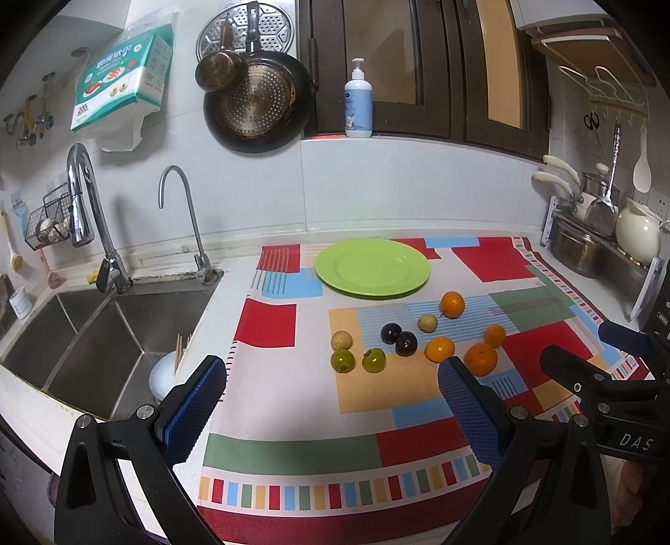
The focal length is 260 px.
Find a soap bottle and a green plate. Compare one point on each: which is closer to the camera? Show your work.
Soap bottle: at (356, 89), depth ≈ 41.8 cm
Green plate: at (373, 267), depth ≈ 49.9 cm
Compare the depths: 41.8 < 49.9
Closer: soap bottle
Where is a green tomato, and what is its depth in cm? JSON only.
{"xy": [373, 358], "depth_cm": 28.6}
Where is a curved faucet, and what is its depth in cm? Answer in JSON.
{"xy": [208, 275], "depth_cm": 51.1}
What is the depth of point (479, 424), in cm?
6.7
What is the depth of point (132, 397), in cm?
44.8
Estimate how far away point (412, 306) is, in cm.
40.0
